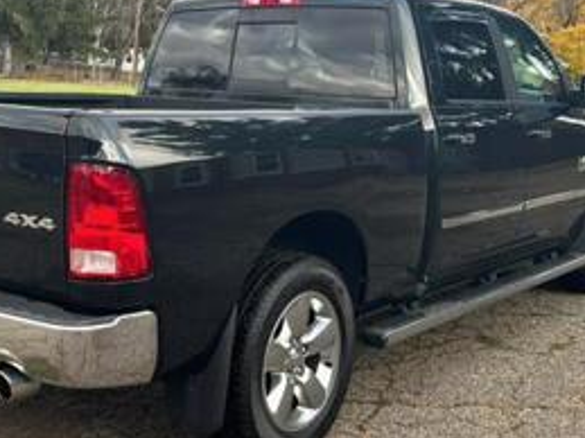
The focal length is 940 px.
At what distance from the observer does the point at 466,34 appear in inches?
199

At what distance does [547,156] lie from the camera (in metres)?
5.63

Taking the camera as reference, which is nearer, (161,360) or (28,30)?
(161,360)

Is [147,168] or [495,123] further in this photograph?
[495,123]

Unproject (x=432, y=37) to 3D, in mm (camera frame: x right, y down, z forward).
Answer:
(688, -900, 4701)

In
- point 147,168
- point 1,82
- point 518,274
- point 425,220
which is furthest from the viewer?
point 1,82

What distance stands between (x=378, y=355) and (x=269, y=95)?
1573 mm

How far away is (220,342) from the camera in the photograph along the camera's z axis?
3427mm

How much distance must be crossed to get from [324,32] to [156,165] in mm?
1946

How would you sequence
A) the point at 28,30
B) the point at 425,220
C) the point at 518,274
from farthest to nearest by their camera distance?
1. the point at 28,30
2. the point at 518,274
3. the point at 425,220

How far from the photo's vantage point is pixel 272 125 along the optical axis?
3521 mm

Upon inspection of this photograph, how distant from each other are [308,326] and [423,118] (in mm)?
1188

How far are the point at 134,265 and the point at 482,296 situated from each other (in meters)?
2.51

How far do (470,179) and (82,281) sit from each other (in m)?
2.41

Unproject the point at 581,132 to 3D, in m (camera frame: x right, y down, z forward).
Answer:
(1.83, -0.56, 6.14)

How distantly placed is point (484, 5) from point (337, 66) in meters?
1.19

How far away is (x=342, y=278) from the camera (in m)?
4.03

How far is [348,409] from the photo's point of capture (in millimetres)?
4422

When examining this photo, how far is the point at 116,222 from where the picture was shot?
2.93 metres

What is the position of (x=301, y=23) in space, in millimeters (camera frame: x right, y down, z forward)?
(43, -985, 4743)

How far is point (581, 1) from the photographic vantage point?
48548mm

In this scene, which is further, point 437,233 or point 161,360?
point 437,233

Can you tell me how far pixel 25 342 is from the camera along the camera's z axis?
2.99m
